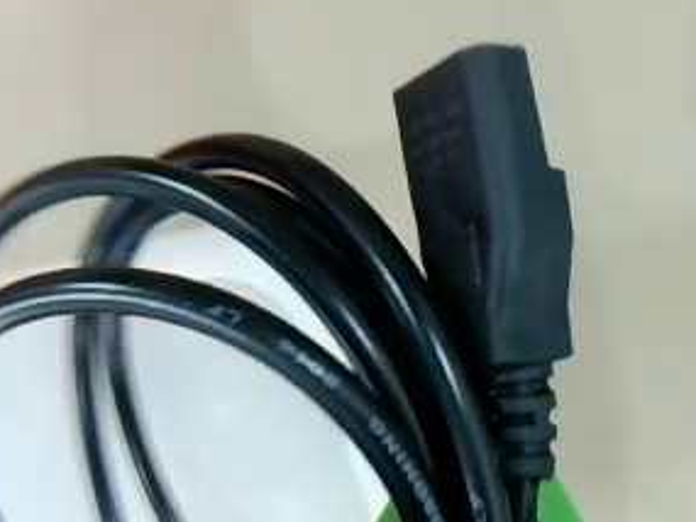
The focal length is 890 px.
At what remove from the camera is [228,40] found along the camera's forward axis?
40.3cm

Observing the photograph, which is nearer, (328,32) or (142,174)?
(142,174)

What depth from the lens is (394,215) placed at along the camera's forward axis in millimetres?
417

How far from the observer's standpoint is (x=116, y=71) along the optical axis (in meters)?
0.420

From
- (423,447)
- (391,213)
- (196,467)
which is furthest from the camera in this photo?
(196,467)

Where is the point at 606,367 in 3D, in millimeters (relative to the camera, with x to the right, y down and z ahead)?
(127, 53, 422)

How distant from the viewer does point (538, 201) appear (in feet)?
0.380

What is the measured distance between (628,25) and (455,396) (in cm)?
29.3

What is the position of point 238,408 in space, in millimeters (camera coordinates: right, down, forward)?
(-59, 78, 464)

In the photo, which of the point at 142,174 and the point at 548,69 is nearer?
the point at 142,174

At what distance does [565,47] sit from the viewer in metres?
0.372

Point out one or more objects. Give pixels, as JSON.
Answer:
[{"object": "coiled cable", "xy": [438, 371]}]

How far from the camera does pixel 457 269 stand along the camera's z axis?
12.2cm

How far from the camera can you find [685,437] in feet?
1.403

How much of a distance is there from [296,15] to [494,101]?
0.972 ft

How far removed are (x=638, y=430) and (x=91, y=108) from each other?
1.055 ft

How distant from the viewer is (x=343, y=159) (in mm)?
412

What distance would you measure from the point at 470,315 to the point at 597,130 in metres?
0.285
